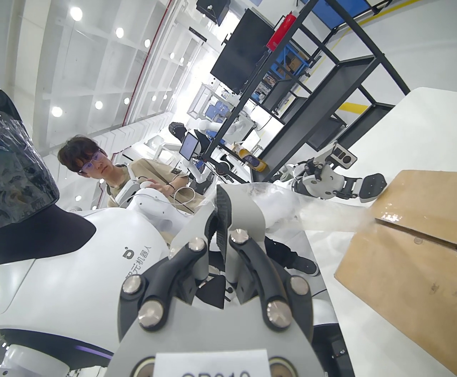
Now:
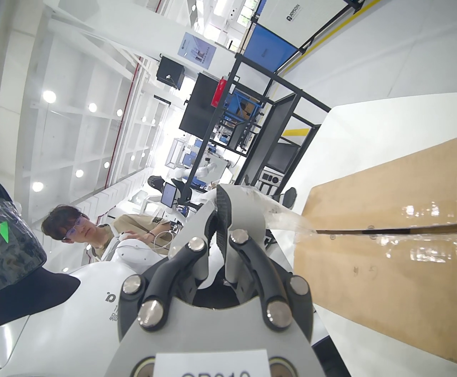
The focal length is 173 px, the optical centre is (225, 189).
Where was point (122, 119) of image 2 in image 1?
[149, 51]
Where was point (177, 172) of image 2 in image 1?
[201, 124]
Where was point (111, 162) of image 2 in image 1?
[132, 99]
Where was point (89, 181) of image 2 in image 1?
[108, 115]
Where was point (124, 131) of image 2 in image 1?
[149, 66]
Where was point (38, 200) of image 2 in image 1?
[56, 126]
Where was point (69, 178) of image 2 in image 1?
[88, 108]
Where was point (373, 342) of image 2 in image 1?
[396, 361]
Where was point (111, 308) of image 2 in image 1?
[128, 266]
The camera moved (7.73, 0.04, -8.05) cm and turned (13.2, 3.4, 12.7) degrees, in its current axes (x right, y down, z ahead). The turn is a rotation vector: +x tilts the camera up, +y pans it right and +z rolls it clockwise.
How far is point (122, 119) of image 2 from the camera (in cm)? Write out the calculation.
In image 1: (149, 51)
Lens distortion: too large to triangulate
Depth by eye ≈ 464.1 cm
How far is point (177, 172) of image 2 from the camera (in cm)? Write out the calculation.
In image 1: (201, 124)
Lens distortion: small
Without the rotation = (201, 124) rotated by (-13.2, -3.4, -12.7) degrees = (183, 173)
Disparity in x = 183 - 177 = 6 px, too small to triangulate
Depth by eye ≈ 177.8 cm
